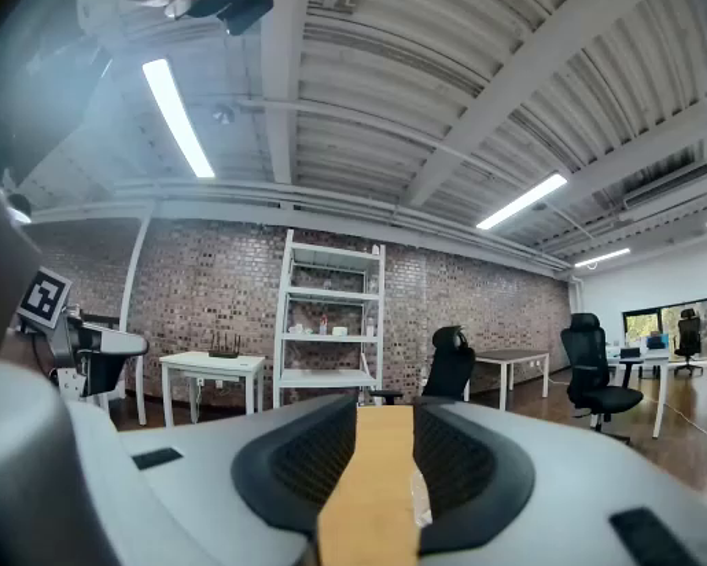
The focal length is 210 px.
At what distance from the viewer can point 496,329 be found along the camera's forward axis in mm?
3077

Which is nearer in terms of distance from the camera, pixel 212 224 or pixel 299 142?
pixel 299 142

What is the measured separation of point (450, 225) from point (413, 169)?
0.99 metres

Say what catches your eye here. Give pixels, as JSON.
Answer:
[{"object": "glass", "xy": [420, 492]}]

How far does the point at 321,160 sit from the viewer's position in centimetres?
230.1

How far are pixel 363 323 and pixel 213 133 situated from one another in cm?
283.0

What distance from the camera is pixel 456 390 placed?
0.95m

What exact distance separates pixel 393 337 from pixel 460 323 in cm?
117.6

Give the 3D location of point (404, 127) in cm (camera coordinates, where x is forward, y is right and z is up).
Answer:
(174.6, 45.1, 153.2)

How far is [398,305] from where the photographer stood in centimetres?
277.2

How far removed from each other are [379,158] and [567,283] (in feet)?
19.88

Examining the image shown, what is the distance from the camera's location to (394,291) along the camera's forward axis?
2.81 metres

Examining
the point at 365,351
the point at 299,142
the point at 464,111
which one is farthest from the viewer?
the point at 365,351

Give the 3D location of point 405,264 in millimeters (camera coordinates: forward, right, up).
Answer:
(2950, 752, 275)

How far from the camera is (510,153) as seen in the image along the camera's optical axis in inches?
67.57

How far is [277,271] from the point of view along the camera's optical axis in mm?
2592

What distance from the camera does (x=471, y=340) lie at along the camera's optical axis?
290.5 centimetres

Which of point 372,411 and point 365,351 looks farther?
point 365,351
